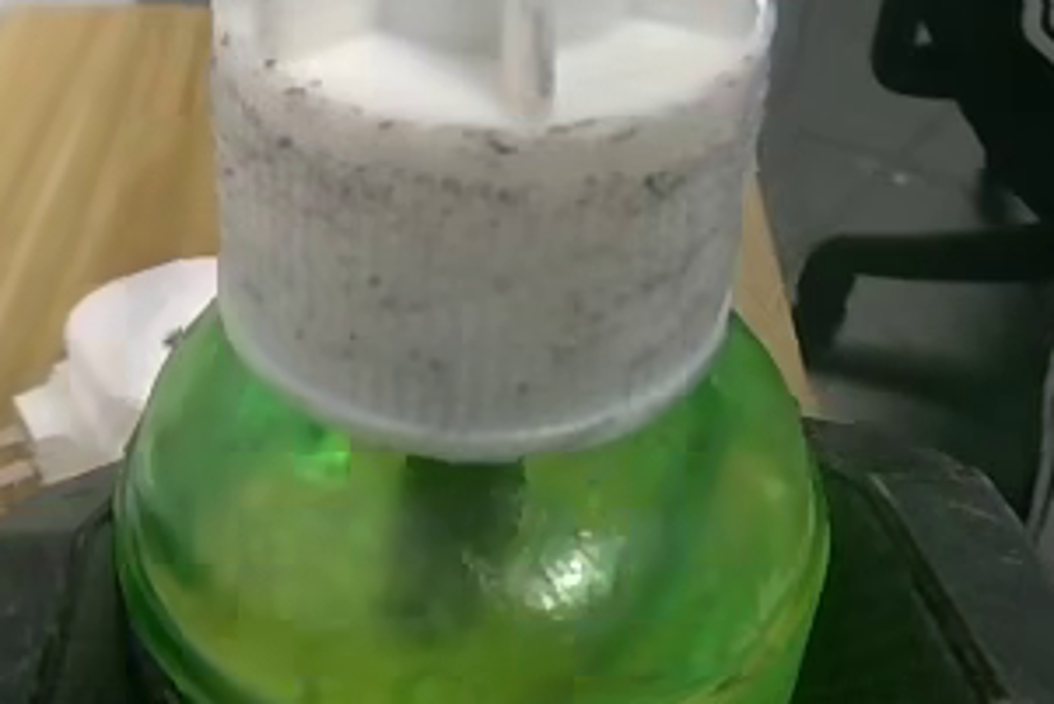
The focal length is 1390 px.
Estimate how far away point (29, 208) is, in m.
0.476
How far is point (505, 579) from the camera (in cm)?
6.6
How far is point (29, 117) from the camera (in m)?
0.520
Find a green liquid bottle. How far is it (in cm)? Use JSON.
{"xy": [477, 695], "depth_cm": 6.6}
